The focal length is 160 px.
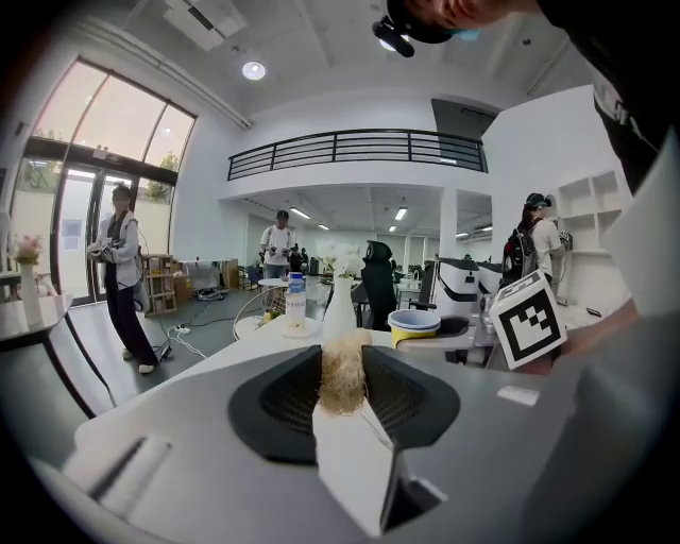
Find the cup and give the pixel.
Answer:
(414,322)

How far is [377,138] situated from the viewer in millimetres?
2664

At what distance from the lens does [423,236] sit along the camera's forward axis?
15.946ft

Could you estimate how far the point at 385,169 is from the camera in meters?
2.556

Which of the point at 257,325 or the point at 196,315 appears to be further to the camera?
the point at 196,315

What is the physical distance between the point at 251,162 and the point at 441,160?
436.7 centimetres

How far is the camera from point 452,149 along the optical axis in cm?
235.2

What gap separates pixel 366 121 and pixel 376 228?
11.347 feet

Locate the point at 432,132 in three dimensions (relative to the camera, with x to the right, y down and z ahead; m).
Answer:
(1.926, -2.773, 2.361)

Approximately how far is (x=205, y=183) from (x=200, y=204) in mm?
561

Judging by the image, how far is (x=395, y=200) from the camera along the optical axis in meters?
3.693

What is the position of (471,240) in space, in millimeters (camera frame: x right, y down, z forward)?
(4644, -987, 4590)

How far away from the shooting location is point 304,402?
8.0 centimetres

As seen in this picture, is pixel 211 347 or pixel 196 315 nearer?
pixel 211 347

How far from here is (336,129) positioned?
2842 mm

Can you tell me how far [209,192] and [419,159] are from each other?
4.805m

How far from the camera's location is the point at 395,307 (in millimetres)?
1332

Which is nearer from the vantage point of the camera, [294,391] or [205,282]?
[294,391]
